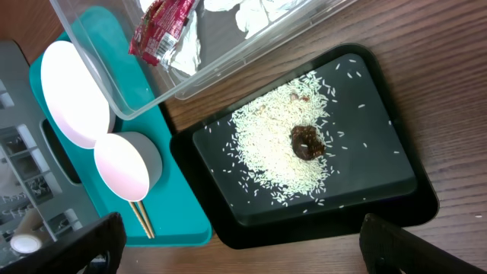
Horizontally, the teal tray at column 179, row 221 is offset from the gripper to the left.
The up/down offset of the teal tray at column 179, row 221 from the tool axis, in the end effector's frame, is 25.7 cm down.
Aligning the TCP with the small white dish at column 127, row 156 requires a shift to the left.
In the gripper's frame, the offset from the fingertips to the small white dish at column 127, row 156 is 19.2 cm left, 13.1 cm down and 28.7 cm forward.
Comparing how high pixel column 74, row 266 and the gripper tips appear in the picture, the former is lower.
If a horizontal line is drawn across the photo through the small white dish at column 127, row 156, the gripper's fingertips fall below it.
